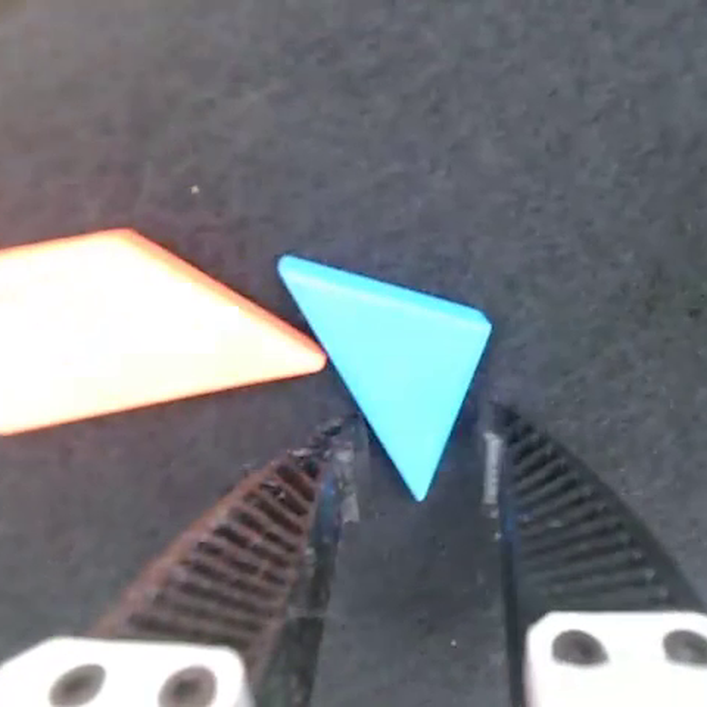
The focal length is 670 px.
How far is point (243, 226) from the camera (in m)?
0.10
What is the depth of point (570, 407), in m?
0.13
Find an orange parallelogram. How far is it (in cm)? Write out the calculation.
Position in the image: (103, 332)
Edge pixels: (113, 230), (144, 406)
Apparent span = √((144 - 113)² + (406 - 230)²) = 179 px
Real span ≈ 2.7 cm
Distance = focal length · real span / apparent span = 670 · 2.7 / 179 = 10.1 cm
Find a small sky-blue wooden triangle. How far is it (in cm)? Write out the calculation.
Position in the image: (398, 363)
Edge pixels: (345, 382), (469, 306)
Apparent span = √((469 - 345)² + (382 - 306)²) = 145 px
Real span ≈ 2.3 cm
Distance = focal length · real span / apparent span = 670 · 2.3 / 145 = 10.6 cm
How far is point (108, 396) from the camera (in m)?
0.10
